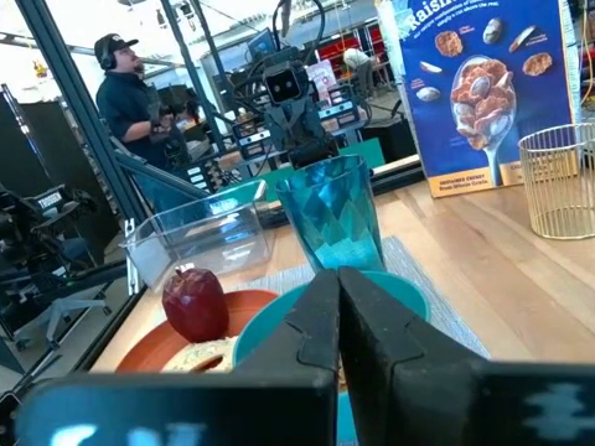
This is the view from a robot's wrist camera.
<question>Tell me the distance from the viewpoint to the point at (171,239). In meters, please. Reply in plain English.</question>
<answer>The estimated depth of the point at (171,239) from the camera is 0.684 m.</answer>
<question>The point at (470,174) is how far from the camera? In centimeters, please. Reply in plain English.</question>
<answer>The range from the camera to the point at (470,174) is 61.9 cm.</answer>
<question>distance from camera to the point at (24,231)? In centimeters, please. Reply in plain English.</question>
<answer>From the viewpoint of this photo, the point at (24,231) is 81.5 cm away.</answer>
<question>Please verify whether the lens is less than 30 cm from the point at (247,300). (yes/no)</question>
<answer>no</answer>
